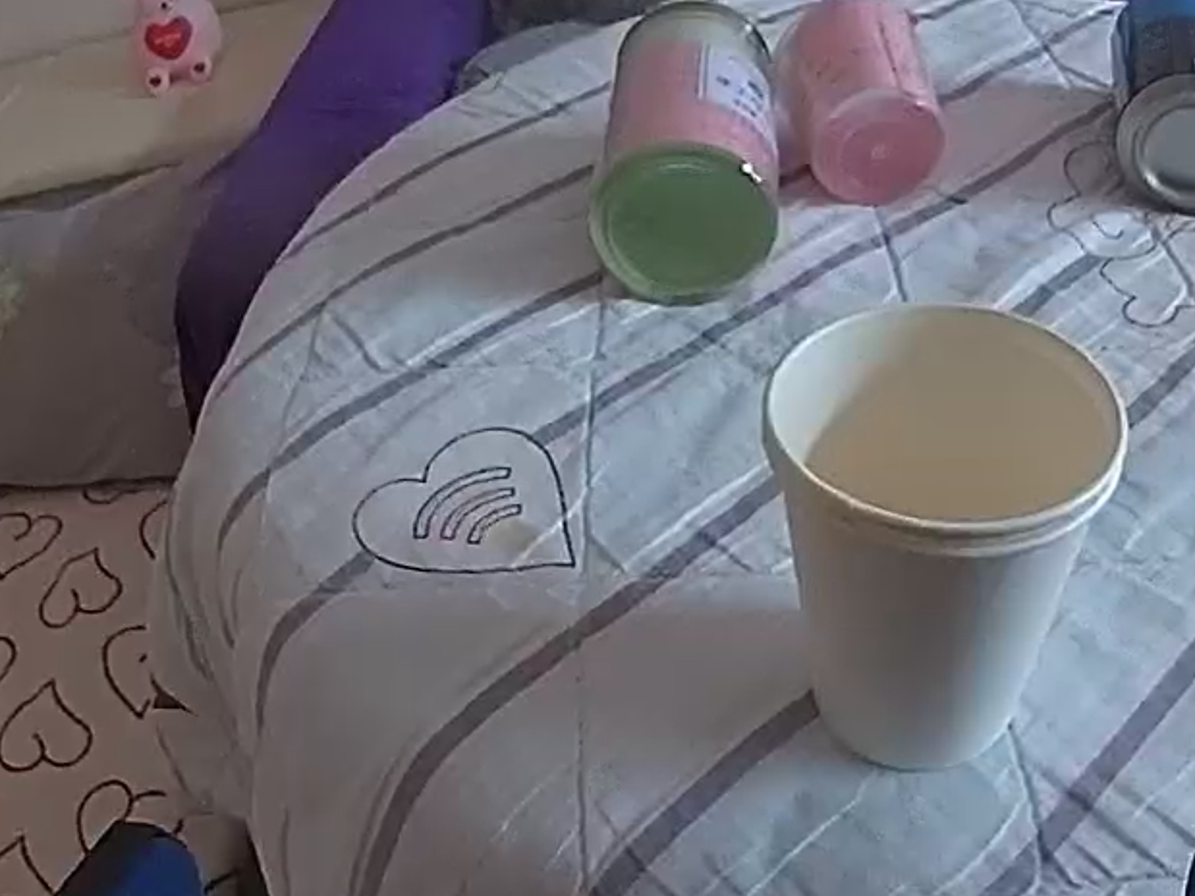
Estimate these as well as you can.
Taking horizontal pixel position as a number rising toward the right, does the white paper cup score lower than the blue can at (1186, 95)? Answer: yes
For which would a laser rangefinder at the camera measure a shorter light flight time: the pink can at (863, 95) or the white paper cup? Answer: the white paper cup
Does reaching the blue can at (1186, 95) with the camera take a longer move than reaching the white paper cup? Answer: yes
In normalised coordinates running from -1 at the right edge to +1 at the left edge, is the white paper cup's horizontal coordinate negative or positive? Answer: negative
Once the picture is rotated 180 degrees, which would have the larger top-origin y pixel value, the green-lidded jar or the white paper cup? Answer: the green-lidded jar
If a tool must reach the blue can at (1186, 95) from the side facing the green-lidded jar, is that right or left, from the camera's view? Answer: left
